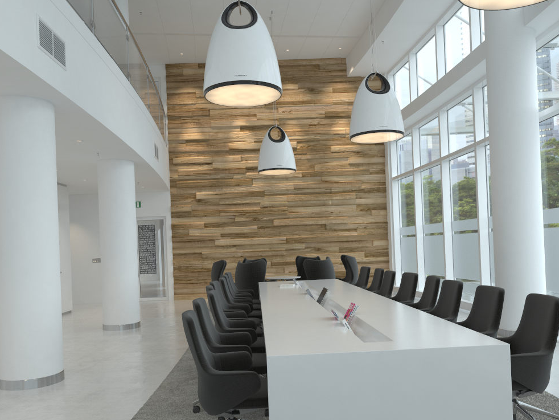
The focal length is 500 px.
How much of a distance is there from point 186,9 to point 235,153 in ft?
13.8

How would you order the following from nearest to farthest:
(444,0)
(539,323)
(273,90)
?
(539,323) < (273,90) < (444,0)

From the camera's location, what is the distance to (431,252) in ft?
39.5

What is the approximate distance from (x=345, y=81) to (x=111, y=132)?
8963 mm

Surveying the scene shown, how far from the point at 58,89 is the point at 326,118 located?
1002 cm

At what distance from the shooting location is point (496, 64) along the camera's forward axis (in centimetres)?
726

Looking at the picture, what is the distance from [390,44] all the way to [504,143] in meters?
6.16

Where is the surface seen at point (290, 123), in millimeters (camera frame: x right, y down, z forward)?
(316, -2454, 14572)

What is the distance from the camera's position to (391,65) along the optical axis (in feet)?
45.5

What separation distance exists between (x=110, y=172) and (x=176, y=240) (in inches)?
209

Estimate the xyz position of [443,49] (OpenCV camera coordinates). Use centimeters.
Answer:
(358, -347, 1126)

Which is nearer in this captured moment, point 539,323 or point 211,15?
point 539,323

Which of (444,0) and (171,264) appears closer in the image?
(444,0)

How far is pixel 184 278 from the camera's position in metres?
14.2

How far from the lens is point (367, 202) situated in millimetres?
14424

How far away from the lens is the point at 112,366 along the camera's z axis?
6.11 m

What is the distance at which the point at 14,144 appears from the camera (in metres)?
5.37

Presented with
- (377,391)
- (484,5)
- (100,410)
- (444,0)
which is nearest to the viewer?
(377,391)

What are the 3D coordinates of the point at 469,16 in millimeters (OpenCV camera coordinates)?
(3561, -3598, 9704)

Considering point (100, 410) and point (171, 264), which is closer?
point (100, 410)

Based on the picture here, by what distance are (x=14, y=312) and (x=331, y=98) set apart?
36.5ft

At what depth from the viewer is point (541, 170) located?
7690 mm

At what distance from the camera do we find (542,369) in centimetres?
328
